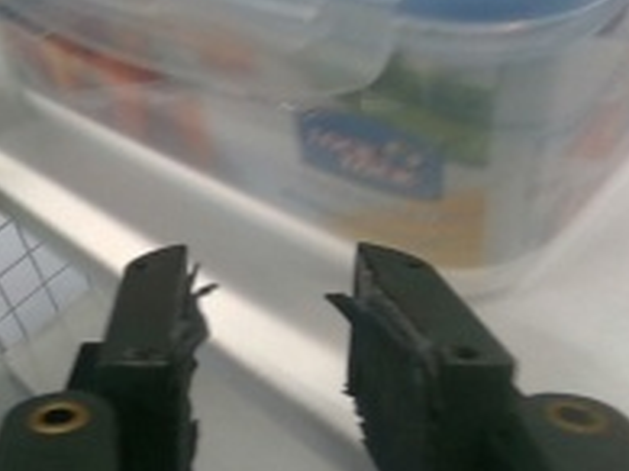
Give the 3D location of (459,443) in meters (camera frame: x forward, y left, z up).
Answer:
(0.078, -0.015, -0.022)

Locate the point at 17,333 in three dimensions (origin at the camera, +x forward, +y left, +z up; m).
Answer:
(0.418, 0.187, -0.062)

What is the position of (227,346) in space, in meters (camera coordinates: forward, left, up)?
(0.139, 0.018, -0.022)

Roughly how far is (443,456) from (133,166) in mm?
145

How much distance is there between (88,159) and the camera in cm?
20.3

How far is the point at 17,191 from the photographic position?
19.0cm

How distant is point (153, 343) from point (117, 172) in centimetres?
12.8

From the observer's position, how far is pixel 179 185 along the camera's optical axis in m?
0.191

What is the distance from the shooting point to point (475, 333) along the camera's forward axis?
83 mm

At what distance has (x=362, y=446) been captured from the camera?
99mm

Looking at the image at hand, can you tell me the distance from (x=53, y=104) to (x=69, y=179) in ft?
0.132

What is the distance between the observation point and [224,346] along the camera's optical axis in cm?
14.0

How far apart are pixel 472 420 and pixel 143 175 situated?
0.458 feet

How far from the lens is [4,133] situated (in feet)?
0.704

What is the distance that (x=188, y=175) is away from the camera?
7.56 inches

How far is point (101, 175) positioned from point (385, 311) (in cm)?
12.9

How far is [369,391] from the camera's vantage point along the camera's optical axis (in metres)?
0.096
